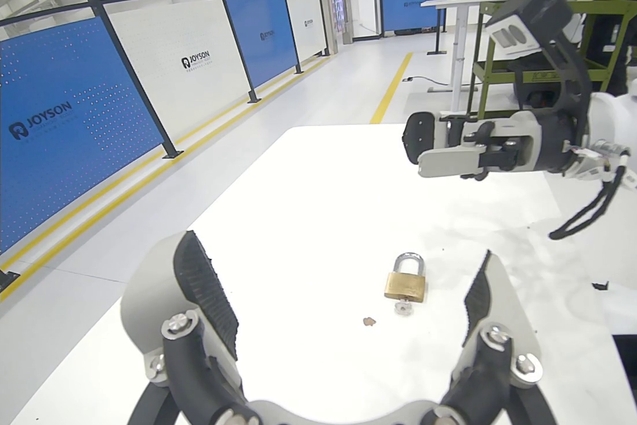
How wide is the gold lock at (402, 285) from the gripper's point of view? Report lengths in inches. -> 1.6
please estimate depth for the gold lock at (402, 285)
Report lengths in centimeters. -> 32.5
